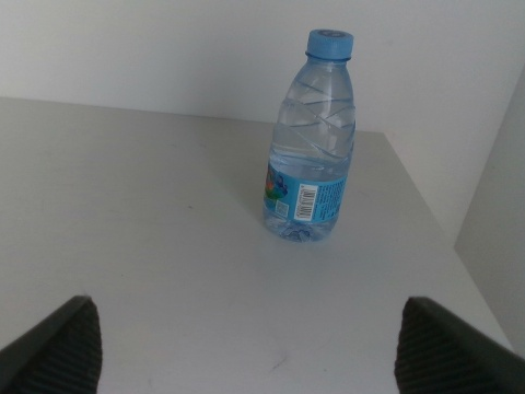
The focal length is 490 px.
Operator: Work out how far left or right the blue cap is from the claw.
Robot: 6.5 cm to the right
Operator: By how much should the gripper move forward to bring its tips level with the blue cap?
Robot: Approx. 26.1 cm
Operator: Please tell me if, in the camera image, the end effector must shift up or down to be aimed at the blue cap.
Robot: Up
